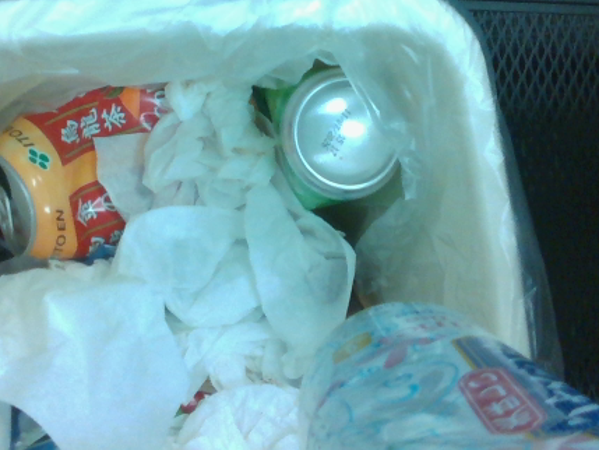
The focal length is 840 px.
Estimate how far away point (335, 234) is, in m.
0.445
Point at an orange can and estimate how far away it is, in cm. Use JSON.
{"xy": [52, 178], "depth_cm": 42.6}
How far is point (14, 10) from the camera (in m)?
0.328
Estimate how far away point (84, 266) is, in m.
0.428
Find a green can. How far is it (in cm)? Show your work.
Position in the image: (337, 146)
Opposite edges: (299, 85), (358, 198)
Size in the image = sqrt((358 - 299)^2 + (198 - 85)^2) = 127 px
Physical size ≈ 6.1 cm
Depth = focal length * physical size / size in the image = 840 * 6.1 / 127 = 40.3 cm
